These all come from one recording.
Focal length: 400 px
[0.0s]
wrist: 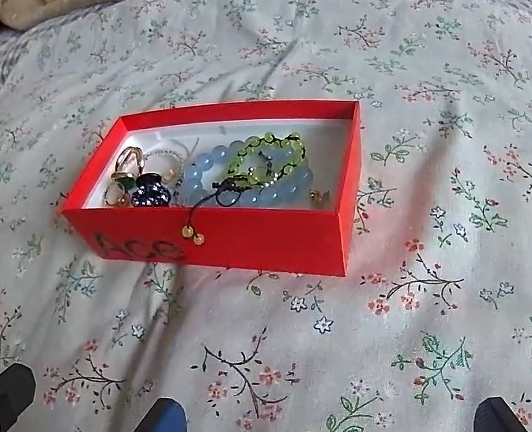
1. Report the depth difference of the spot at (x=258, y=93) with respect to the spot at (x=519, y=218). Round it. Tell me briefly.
Roughly 13 centimeters.
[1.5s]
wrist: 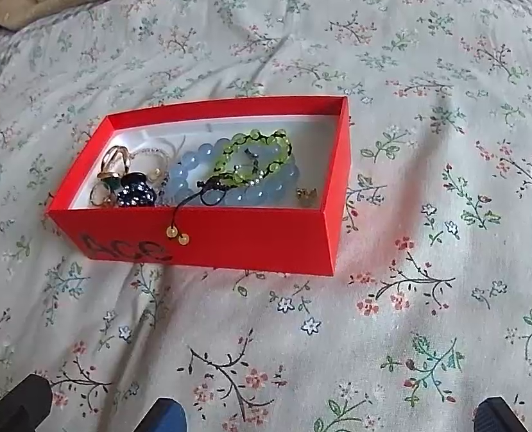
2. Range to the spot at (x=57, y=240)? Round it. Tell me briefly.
About 29 centimeters from the camera.
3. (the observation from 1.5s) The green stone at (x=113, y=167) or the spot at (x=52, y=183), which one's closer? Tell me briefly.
The green stone at (x=113, y=167) is closer to the camera.
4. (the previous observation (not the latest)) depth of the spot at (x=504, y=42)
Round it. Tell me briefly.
Estimated at 37 centimeters.
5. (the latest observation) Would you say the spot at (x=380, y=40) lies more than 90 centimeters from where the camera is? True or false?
False
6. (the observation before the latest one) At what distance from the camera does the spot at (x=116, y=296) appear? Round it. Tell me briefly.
About 26 centimeters.
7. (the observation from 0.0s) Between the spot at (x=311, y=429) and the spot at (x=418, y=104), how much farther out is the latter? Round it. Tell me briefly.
Something like 15 centimeters.
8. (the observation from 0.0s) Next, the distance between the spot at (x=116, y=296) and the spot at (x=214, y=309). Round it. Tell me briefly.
8 centimeters or so.
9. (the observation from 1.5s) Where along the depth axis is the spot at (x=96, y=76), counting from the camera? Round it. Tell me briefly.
That's 48 centimeters.
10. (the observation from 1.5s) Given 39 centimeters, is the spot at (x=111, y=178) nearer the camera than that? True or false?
True
